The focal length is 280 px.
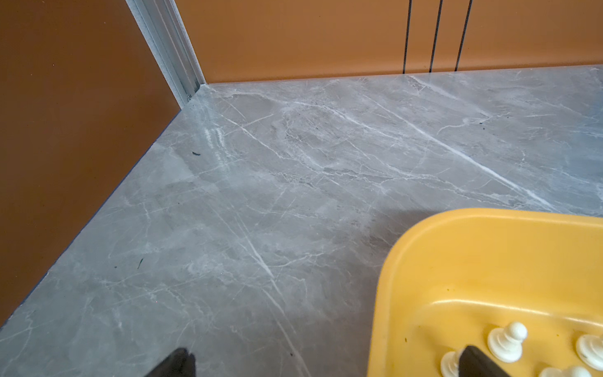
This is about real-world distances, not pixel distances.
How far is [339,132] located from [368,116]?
41mm

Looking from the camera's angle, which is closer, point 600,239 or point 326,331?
point 600,239

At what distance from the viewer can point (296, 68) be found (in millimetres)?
442

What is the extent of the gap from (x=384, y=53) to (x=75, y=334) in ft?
1.432

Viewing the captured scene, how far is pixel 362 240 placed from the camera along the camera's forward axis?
204 mm

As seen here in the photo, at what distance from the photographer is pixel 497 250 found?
5.14 inches

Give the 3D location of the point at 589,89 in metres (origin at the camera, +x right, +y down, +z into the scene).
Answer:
(0.317, -0.101, 0.281)

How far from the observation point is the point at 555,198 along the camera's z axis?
19.7cm

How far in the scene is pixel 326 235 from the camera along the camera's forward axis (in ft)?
0.699

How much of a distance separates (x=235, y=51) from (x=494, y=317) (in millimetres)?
451

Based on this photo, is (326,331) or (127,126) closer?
(326,331)

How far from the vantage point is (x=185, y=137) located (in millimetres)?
348

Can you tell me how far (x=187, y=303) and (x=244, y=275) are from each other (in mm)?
41

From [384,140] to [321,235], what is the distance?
0.412ft

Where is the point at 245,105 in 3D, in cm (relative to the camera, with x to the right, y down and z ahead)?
(-7.1, -10.0, 37.8)

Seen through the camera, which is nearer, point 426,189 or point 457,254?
point 457,254

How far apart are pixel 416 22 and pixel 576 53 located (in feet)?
0.712

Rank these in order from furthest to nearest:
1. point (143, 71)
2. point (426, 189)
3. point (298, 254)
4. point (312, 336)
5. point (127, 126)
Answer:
1. point (143, 71)
2. point (127, 126)
3. point (426, 189)
4. point (298, 254)
5. point (312, 336)

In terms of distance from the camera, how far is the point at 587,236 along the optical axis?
0.111 m

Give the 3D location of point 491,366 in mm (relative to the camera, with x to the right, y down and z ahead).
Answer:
(55, 48, 73)

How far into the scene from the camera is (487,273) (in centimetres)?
14.1

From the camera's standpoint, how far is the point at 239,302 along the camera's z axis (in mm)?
189

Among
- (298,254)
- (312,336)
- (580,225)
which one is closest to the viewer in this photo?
(580,225)
